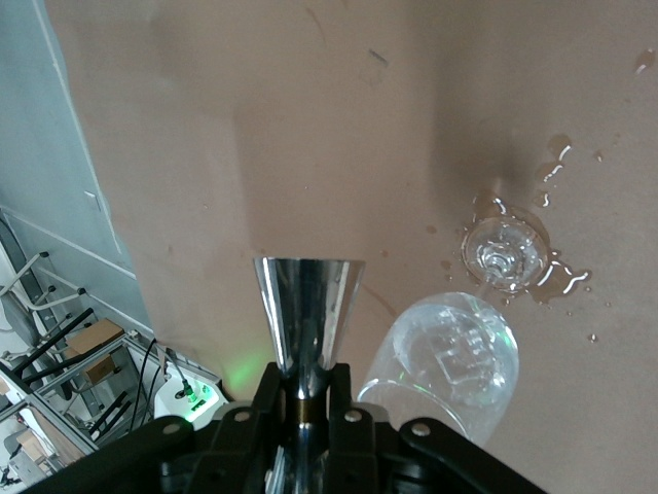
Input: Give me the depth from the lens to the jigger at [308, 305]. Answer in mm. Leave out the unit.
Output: 133
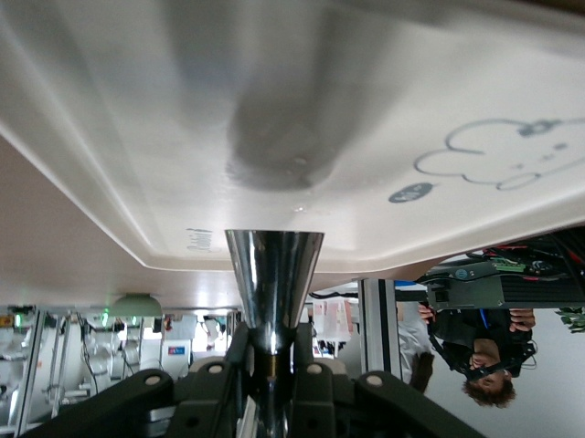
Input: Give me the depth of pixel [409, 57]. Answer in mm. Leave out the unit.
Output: 77
